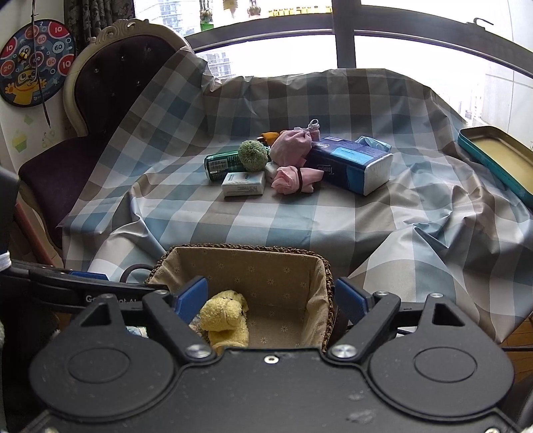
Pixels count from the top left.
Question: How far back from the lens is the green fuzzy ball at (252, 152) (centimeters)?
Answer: About 44.4 centimeters from the camera.

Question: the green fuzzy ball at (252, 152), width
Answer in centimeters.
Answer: Something like 5.4 centimeters.

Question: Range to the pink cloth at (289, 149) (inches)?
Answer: About 17.2 inches.

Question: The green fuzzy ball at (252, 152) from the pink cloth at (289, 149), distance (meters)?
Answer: Around 0.067 meters.

